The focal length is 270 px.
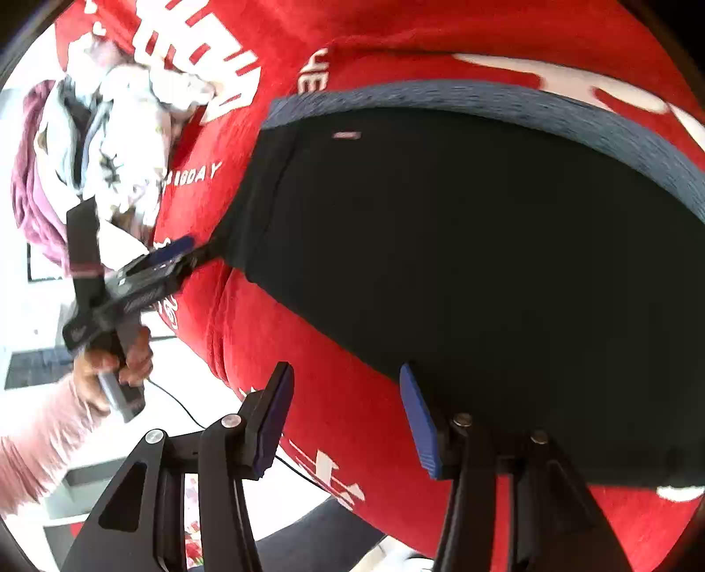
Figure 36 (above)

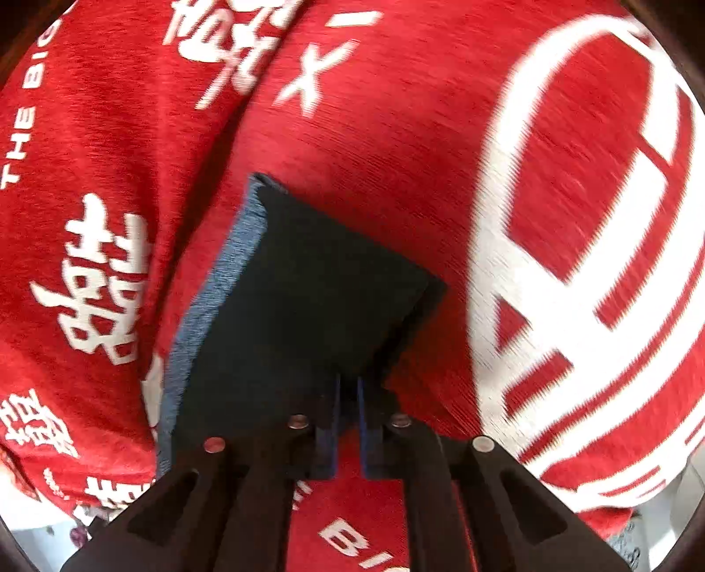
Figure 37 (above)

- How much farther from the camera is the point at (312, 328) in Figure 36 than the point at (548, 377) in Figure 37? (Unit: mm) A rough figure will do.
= 118
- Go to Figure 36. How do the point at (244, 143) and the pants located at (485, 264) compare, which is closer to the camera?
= pants located at (485, 264)
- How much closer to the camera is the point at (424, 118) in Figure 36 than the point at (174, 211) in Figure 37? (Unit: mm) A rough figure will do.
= 59
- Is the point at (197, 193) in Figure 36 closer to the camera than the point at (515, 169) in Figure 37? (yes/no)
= no
